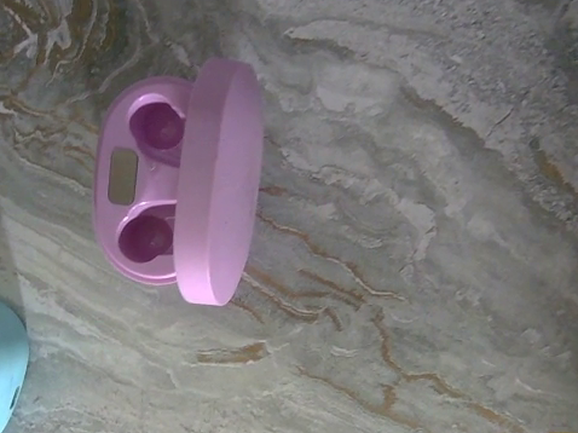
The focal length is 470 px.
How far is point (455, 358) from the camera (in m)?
0.148
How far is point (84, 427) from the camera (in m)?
0.167
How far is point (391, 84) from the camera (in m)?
0.142
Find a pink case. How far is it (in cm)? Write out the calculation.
Pixel: (159, 208)
Opposite edges: (163, 283), (188, 82)
Span in pixels = sqrt((188 - 163)^2 + (283 - 82)^2) = 203 px
Real span ≈ 5.7 cm
Depth = focal length * real span / span in pixels = 470 * 5.7 / 203 = 13.2 cm
